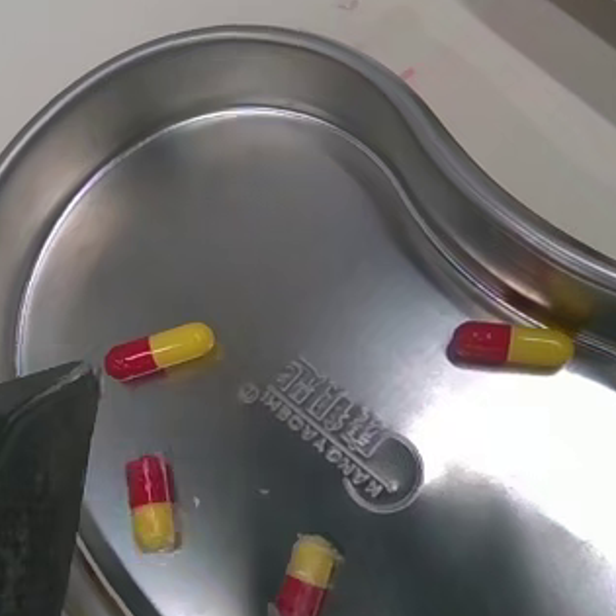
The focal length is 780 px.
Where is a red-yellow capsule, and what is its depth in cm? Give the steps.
Pixel: (480, 343)
Opposite edges: (452, 341), (571, 349)
Size in pixels = sqrt((571 - 452)^2 + (349 - 341)^2) = 119 px
True size ≈ 2.2 cm
Depth = focal length * true size / size in pixels = 780 * 2.2 / 119 = 14.4 cm
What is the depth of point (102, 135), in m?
0.177
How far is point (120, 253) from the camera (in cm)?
17.4
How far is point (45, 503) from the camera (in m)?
0.081
